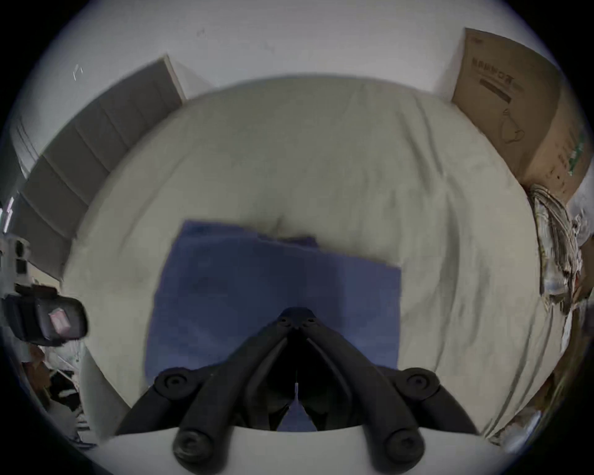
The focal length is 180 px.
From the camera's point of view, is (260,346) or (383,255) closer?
(260,346)

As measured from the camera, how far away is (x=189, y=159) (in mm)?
267

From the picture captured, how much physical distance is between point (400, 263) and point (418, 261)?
0.024 m

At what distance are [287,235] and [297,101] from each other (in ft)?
1.167

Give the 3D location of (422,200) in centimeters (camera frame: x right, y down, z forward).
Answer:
(15.8, -4.7, 18.1)

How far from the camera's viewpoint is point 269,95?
1.235ft

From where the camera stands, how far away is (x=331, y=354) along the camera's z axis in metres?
0.065

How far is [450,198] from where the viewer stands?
179 millimetres

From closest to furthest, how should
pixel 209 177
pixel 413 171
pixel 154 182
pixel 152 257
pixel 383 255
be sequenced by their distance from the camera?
1. pixel 383 255
2. pixel 152 257
3. pixel 413 171
4. pixel 209 177
5. pixel 154 182

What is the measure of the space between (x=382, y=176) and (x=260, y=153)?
6.97 inches

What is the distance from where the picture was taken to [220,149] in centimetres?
26.3

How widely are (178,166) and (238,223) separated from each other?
0.675ft

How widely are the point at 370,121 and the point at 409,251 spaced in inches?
10.35

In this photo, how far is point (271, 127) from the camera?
0.280 metres

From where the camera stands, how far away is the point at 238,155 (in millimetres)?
247

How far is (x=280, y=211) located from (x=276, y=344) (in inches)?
5.60

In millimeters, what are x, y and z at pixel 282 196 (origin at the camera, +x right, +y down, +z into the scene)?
(-16, -48, 200)

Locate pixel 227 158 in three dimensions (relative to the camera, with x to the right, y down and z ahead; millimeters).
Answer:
(-110, -126, 248)

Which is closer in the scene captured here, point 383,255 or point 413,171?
point 383,255

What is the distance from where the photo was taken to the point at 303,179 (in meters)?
0.210

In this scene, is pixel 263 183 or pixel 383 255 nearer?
pixel 383 255

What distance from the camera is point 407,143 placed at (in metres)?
0.235

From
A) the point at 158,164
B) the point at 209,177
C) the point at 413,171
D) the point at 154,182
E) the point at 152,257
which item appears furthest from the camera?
the point at 158,164
